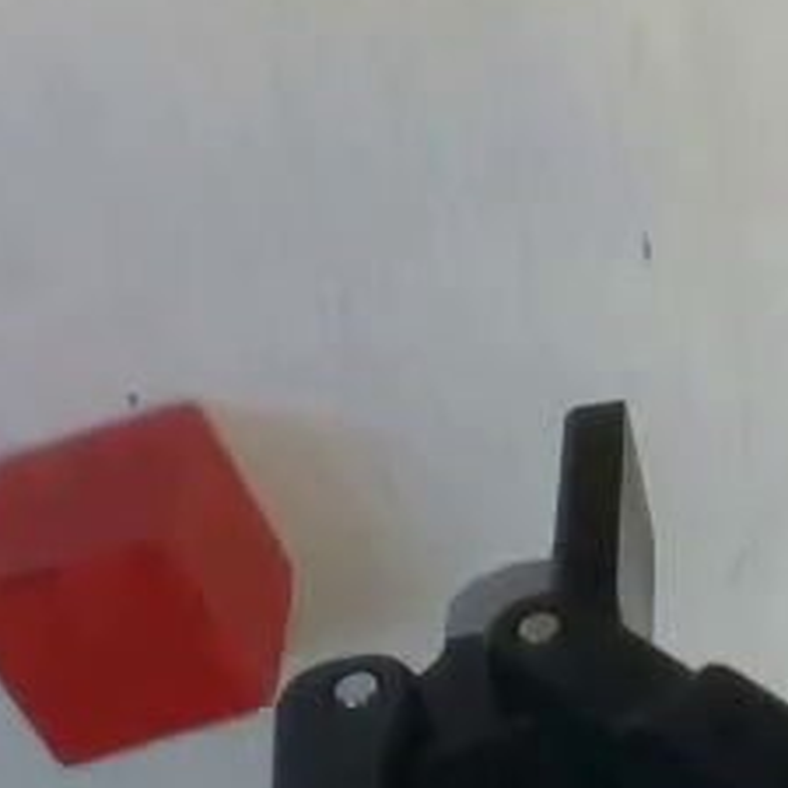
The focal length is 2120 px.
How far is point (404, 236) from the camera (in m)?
0.430
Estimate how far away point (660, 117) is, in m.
0.416
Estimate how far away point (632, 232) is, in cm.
43.2
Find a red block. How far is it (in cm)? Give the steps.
Location: (120, 583)
Edges: (73, 439), (165, 734)
Apparent span = sqrt((165 - 73)**2 + (734 - 439)**2) = 309 px
Physical span ~ 6.5 cm
Distance from the camera = focal length * physical span / apparent span = 2120 * 6.5 / 309 = 44.6 cm
